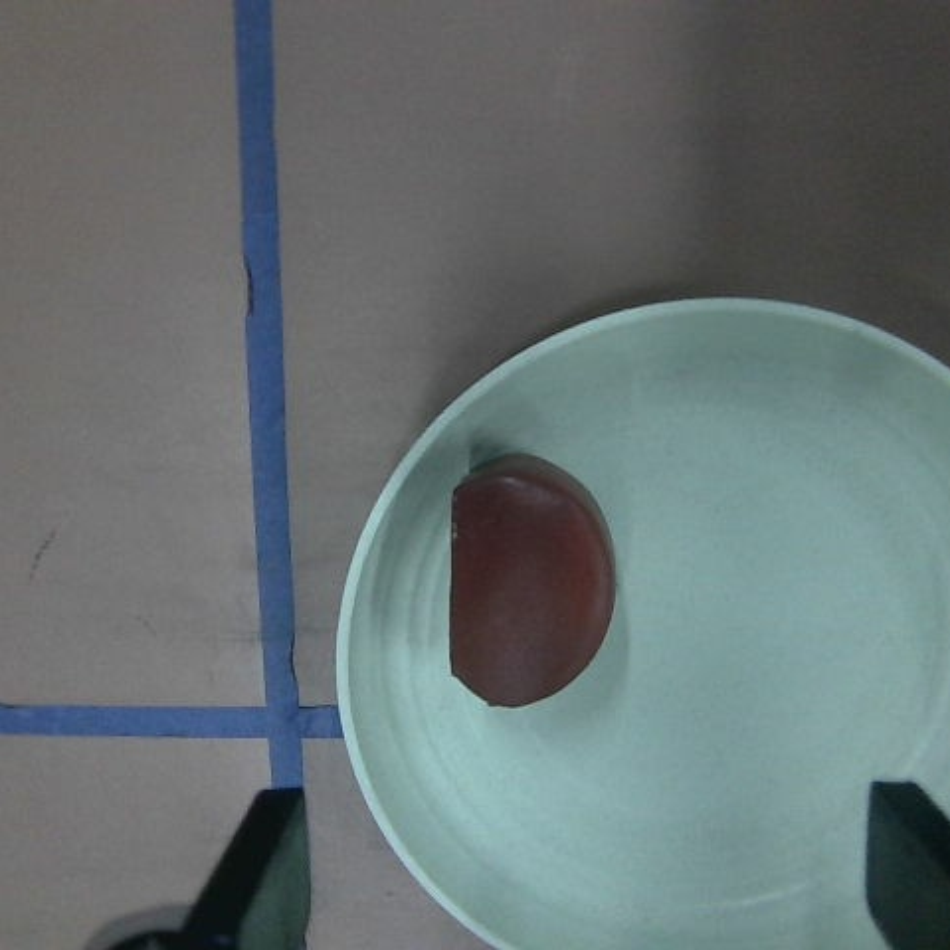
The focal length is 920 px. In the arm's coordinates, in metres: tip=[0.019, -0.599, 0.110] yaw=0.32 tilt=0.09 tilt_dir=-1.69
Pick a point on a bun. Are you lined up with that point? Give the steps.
Bun: at (529, 578)
Spot straight below the gripper: (570, 654)
Error right in the image ≈ -0.010 m
Error up in the image ≈ 0.019 m
Image right, in the arm's axes = (cos(yaw), sin(yaw)) = (cos(0.32), sin(0.32)) = (0.949, 0.315)
Image up, in the arm's axes = (-sin(yaw), cos(yaw)) = (-0.315, 0.949)
Move = error right × image right + error up × image up = -0.010 × (0.949, 0.315) + 0.019 × (-0.315, 0.949) = (-0.015, 0.015) m
Goal = tip + move = (0.019, -0.599) + (-0.015, 0.015) = (0.004, -0.584) m
Length of the move = √((-0.015)² + 0.015²) = 0.021 m
Lined up (within 0.02 m)? 0.021 ≥ 0.02, so no
